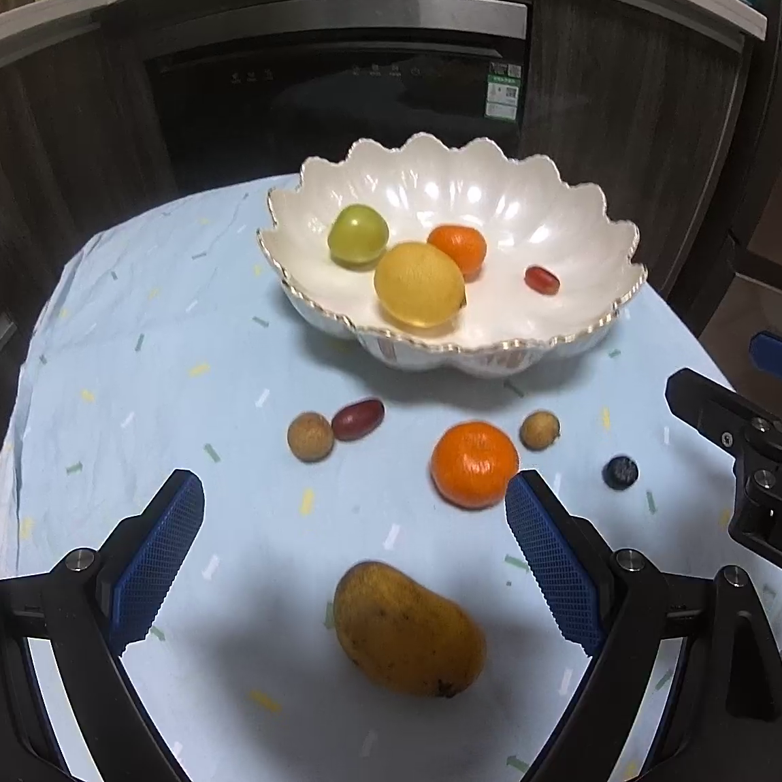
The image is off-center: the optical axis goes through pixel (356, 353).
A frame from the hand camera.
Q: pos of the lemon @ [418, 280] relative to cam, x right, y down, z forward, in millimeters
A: [40, -50, 255]
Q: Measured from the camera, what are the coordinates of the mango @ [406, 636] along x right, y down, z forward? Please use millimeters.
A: [21, 110, 140]
